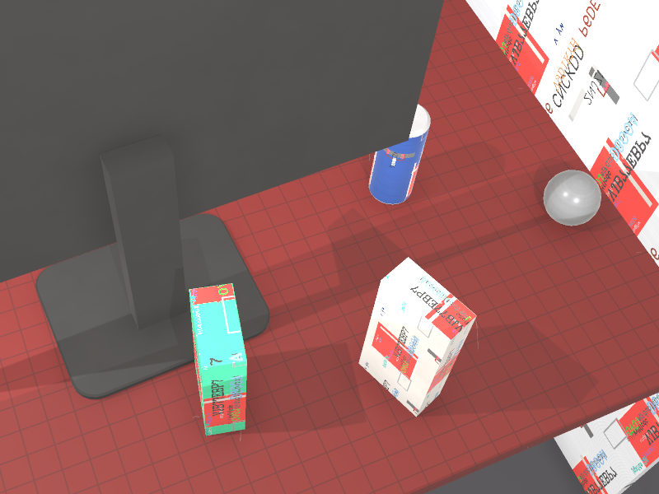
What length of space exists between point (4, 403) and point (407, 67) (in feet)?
1.712

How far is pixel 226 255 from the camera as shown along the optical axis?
101.8 centimetres

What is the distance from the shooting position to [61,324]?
37.52 inches

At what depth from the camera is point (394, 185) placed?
41.46 inches

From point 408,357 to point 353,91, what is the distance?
0.854 ft

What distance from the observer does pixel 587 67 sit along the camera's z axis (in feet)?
4.078

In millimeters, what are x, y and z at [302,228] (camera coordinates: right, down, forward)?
(-31, -22, 1059)

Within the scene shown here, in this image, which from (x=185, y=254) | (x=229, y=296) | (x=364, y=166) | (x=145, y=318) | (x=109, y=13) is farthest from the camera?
(x=364, y=166)

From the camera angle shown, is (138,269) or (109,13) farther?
(138,269)

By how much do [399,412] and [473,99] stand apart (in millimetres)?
462

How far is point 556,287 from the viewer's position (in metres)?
1.046

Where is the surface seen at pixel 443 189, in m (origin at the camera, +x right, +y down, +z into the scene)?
(0.140, -0.070, 1.109)

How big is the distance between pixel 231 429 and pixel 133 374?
11.8 centimetres

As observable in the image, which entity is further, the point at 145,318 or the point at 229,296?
the point at 145,318

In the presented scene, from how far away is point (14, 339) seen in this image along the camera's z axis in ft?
3.117

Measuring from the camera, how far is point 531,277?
105.0 centimetres

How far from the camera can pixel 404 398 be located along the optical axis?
0.937m

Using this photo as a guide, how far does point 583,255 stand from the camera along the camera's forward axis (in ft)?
3.524

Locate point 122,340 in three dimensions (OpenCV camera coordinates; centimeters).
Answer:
(-21.8, 9.8, 95.0)

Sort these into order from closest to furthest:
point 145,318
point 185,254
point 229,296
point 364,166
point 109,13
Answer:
point 109,13 < point 229,296 < point 145,318 < point 185,254 < point 364,166

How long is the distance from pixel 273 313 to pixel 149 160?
0.302 m

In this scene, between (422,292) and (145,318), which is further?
(145,318)

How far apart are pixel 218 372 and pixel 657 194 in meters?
0.685
